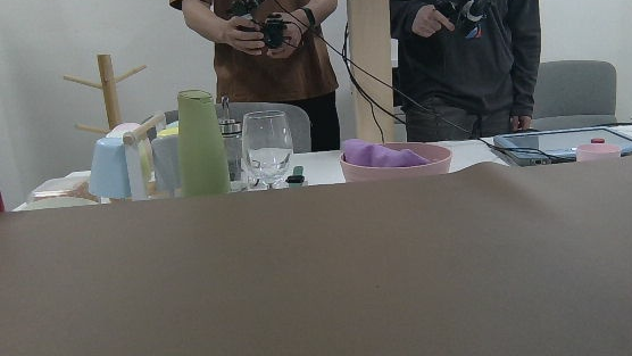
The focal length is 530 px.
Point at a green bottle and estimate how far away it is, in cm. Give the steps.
Location: (201, 142)
Opposite edges: (179, 144), (223, 140)
Apparent size = √((223 - 179)² + (144 - 140)²) = 44 px
Physical size ≈ 6.1 cm
Depth = focal length · physical size / apparent size = 530 · 6.1 / 44 = 73.5 cm
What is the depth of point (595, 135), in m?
1.283
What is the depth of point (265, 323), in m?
0.389
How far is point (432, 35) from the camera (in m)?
1.609
